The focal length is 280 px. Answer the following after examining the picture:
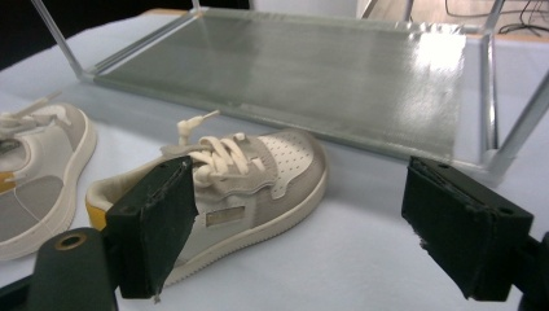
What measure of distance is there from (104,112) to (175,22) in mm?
244

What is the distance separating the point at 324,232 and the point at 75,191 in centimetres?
21.7

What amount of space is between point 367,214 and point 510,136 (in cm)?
11.5

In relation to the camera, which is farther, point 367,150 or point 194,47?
point 194,47

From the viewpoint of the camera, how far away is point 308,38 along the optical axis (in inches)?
15.85

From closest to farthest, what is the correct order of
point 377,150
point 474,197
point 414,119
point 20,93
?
1. point 474,197
2. point 377,150
3. point 414,119
4. point 20,93

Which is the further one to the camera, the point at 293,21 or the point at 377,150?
the point at 293,21

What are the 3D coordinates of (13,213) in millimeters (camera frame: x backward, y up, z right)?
(-214, -44, -199)

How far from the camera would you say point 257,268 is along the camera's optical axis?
0.184m

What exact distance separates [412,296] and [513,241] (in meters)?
0.123

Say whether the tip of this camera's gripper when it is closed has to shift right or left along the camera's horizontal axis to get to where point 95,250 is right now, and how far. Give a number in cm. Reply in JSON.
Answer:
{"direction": "left", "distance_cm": 4.6}

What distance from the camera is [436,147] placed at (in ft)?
0.784

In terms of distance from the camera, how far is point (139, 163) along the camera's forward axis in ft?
0.866

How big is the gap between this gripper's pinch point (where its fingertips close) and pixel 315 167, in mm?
87

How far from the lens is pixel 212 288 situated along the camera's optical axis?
0.179 m

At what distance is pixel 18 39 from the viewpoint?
61.8 cm

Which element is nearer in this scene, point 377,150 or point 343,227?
point 343,227

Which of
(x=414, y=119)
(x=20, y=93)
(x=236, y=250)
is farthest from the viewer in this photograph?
(x=20, y=93)

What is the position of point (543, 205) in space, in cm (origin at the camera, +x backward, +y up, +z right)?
(-19.4, -3.5, 18.7)

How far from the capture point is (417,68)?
1.061ft

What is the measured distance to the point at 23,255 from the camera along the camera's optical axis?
0.206 metres

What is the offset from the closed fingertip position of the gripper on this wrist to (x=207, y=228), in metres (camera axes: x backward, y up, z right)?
(-0.055, -0.037, -0.048)

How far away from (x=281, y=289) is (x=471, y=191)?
13.5 centimetres

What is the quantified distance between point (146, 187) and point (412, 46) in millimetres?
384

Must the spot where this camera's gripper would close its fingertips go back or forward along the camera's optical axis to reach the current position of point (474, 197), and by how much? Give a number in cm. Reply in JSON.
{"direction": "back", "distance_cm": 4.4}

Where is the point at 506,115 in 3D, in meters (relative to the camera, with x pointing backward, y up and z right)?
(-0.257, 0.036, 0.214)

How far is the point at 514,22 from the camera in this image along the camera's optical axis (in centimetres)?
153.5
